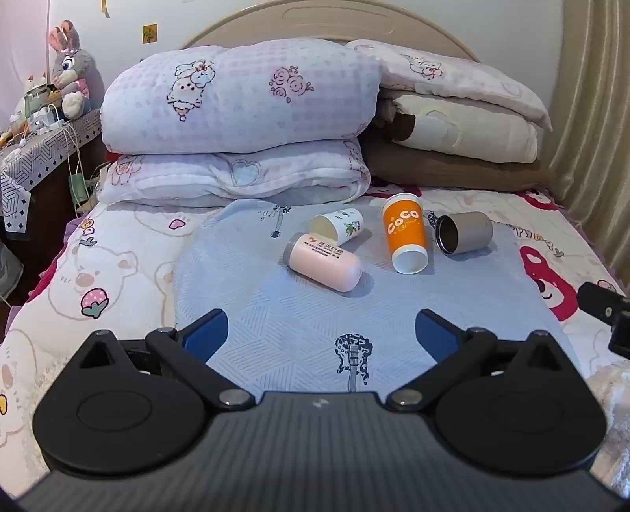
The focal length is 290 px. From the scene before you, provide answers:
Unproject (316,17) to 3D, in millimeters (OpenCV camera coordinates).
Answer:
(-5, -811, 828)

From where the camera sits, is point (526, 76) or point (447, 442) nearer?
point (447, 442)

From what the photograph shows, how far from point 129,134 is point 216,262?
13.86 inches

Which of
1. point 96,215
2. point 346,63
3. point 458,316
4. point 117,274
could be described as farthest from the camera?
point 96,215

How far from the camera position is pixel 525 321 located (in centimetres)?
39.9

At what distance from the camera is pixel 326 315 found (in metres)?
0.42

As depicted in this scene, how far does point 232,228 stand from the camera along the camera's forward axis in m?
0.57

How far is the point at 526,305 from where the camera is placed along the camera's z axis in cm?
42.7

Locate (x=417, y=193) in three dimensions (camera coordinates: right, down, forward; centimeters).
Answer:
(27.1, -13.6, 76.1)

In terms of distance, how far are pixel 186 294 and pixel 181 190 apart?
27.4 centimetres

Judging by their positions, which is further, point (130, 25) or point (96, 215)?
point (130, 25)

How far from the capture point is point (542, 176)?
0.75 meters

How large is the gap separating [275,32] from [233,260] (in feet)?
2.87

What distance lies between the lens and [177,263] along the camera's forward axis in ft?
1.57

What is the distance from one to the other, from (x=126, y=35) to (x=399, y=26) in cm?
115.7

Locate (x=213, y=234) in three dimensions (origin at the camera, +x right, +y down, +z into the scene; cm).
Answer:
(-20.3, -1.8, 54.9)

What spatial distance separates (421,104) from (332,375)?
0.65 meters

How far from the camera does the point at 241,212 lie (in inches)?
24.05

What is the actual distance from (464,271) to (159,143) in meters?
0.66

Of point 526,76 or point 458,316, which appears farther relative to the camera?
point 526,76

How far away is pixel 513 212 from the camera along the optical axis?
714 millimetres

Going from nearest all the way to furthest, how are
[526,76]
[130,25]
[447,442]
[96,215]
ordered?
[447,442] → [96,215] → [130,25] → [526,76]

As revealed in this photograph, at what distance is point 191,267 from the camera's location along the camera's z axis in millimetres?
477
